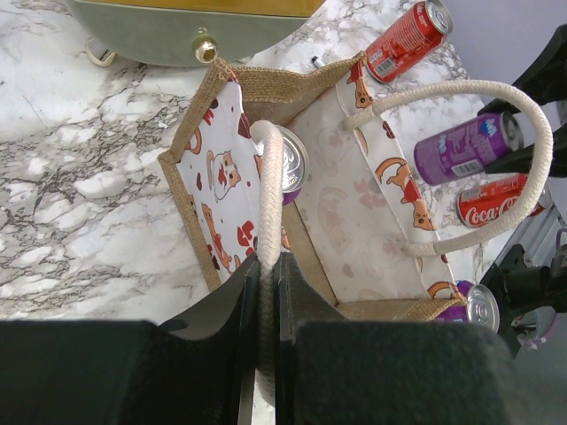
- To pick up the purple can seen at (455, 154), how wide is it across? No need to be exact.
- It's about 6 cm across.
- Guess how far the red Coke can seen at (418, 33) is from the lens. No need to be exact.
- 45 cm.
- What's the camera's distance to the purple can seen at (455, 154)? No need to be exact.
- Approximately 41 cm.
